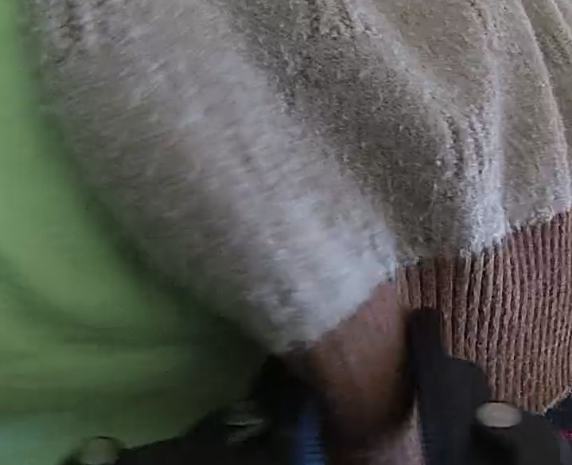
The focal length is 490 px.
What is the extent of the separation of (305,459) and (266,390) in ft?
0.064

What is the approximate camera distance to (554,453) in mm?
62

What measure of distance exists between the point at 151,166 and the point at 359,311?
49mm

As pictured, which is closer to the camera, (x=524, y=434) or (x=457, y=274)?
(x=524, y=434)

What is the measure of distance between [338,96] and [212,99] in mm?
31

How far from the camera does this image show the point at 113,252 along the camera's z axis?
3.37 inches

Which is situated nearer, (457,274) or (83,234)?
(83,234)

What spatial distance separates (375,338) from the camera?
0.316 ft

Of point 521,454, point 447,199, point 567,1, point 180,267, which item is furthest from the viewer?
point 567,1

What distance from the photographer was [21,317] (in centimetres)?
7.6

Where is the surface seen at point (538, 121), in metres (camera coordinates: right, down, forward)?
(0.085, -0.037, 0.147)

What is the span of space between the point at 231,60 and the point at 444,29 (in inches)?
2.83

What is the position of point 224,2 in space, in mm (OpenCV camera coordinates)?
(-15, -48, 96)

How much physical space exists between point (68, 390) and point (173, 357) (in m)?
0.022

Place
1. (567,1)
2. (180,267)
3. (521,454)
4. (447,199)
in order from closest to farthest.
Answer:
(521,454) → (180,267) → (447,199) → (567,1)

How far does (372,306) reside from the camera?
0.324 ft

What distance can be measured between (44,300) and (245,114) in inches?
2.00

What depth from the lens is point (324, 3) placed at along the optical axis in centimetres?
10.4

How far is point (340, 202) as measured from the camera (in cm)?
10.2

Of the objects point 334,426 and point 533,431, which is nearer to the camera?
point 533,431

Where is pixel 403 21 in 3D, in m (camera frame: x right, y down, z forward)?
(0.032, -0.059, 0.126)

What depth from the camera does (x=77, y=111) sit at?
0.080 m

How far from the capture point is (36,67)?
0.259 feet
